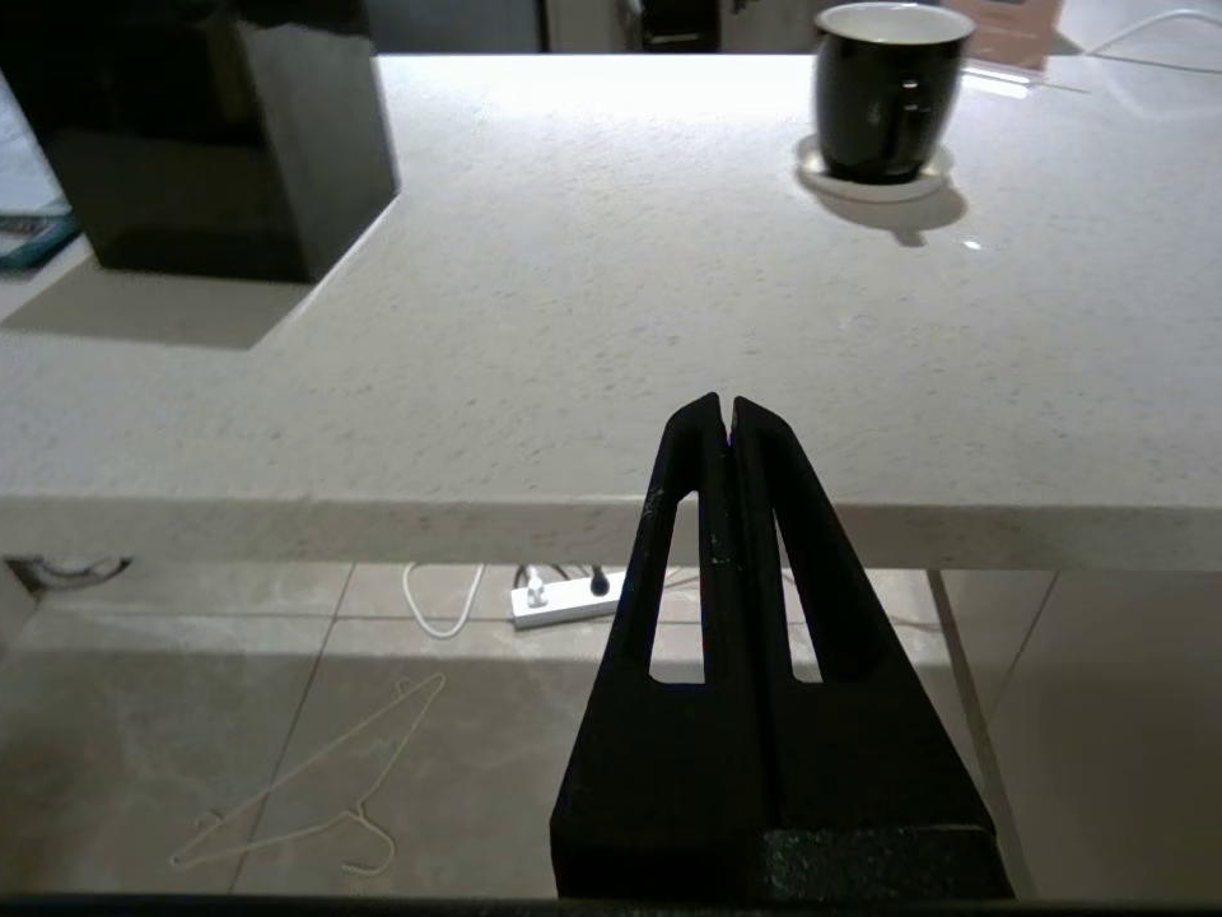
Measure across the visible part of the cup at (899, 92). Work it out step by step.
Real size ≈ 8.4 cm
Endpoints: (815, 92), (955, 92)
Apparent size = 955 - 815 = 140 px
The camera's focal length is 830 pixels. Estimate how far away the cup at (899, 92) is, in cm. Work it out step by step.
Distance = focal length × real size / apparent size = 830 × 8.4 / 140 = 49.8 cm
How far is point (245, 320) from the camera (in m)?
0.438
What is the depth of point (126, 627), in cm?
136.1
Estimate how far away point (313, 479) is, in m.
0.345
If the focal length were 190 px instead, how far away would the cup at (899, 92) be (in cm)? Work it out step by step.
Distance = focal length × real size / apparent size = 190 × 8.4 / 140 = 11.4 cm
